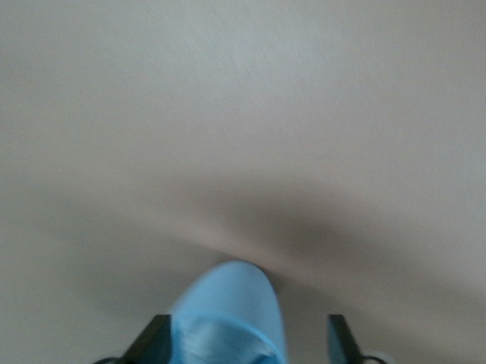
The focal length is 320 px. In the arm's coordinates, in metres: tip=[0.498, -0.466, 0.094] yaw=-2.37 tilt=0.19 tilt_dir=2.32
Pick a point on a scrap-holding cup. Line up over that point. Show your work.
Scrap-holding cup: at (237, 296)
Spot straight below the gripper: (249, 324)
Gap right in the image ≈ -0.009 m
Gap up in the image ≈ -0.001 m
Image right, in the arm's axes = (cos(yaw), sin(yaw)) = (cos(-2.37), sin(-2.37)) = (-0.717, -0.697)
Image up, in the arm's axes = (-sin(yaw), cos(yaw)) = (0.697, -0.717)
Move = gap right · image right + gap up · image up = -0.009 · (-0.717, -0.697) + (-0.001) · (0.697, -0.717) = (0.006, 0.007) m
Goal = tip + move = (0.498, -0.466) + (0.006, 0.007) = (0.504, -0.459) m
Length of the move = √(0.006² + 0.007²) = 0.009 m
Lined up already (within 0.02 m)? 0.009 < 0.02, so yes
